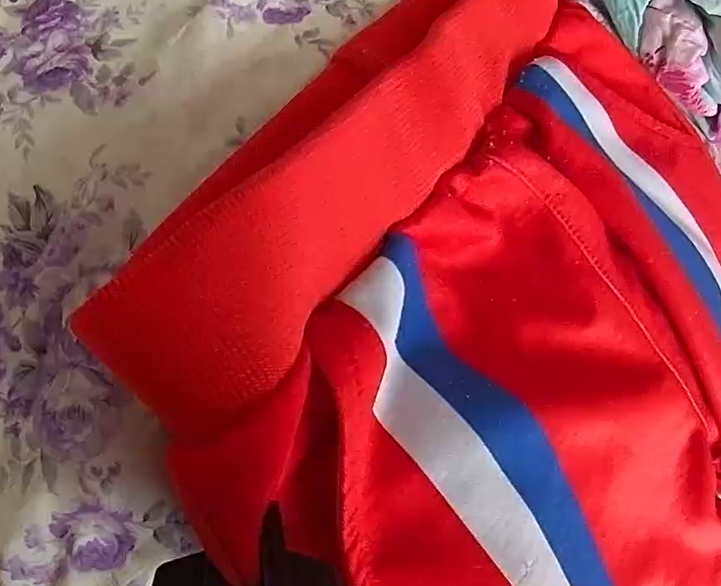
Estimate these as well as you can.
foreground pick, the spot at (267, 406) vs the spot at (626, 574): The spot at (267, 406)
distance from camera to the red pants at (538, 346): 5.7 in
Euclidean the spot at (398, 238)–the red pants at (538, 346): 2.1 in
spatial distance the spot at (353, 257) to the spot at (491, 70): 3.7 in
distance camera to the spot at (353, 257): 4.9 in
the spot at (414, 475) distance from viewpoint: 4.7 in
